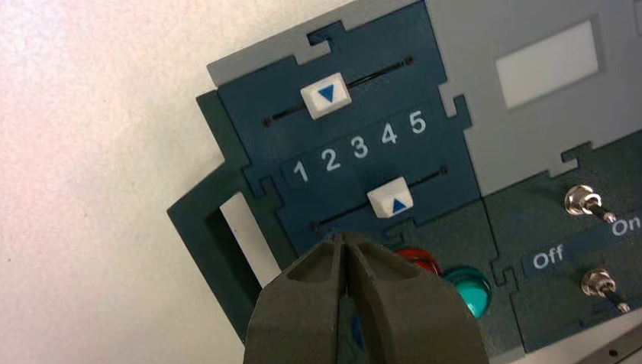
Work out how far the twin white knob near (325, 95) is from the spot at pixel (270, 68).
3.0 cm
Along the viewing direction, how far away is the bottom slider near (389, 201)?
15.2 cm
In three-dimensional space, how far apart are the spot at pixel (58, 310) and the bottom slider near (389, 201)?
27.7 cm
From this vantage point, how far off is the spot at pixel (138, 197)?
24.2 cm
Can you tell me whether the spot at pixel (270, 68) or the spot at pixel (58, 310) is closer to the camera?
The spot at pixel (270, 68)
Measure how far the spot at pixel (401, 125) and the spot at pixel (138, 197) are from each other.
19.6 cm
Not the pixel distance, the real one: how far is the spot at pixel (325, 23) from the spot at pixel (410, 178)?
8.2 cm
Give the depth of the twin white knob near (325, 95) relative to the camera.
13.7 cm
